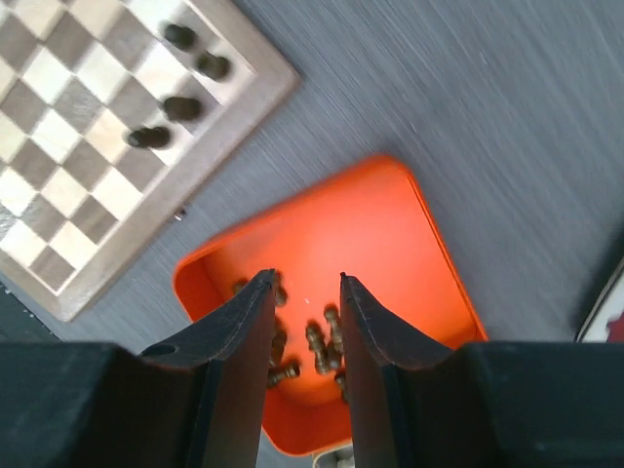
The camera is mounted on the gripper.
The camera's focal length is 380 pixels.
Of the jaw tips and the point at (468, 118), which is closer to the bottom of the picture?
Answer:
the jaw tips
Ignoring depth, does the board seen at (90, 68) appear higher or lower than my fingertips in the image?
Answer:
higher
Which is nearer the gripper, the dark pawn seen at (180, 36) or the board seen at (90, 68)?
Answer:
the dark pawn
